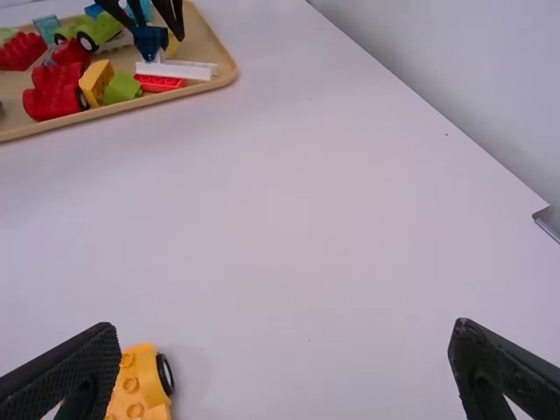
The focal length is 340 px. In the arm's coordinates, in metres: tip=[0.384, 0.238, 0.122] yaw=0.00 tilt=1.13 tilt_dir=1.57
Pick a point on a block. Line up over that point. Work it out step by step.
Block: at (123, 87)
Where the gripper would land: below the image
Gap right in the image ≈ -0.188 m
Gap up in the image ≈ 0.337 m
Image right, in the arm's axes = (cos(yaw), sin(yaw)) = (cos(0.00), sin(0.00)) = (1.000, 0.000)
Image up, in the arm's axes = (-sin(yaw), cos(yaw)) = (0.000, 1.000)
Move = gap right · image right + gap up · image up = -0.188 · (1.000, 0.000) + 0.337 · (0.000, 1.000) = (-0.188, 0.337) m
Target = tip + move = (0.384, 0.238) + (-0.188, 0.337) = (0.196, 0.575) m
Length of the move = √((-0.188)² + 0.337²) = 0.386 m
Lined up before the move (within 0.02 m)? 0.386 ≥ 0.02, so no
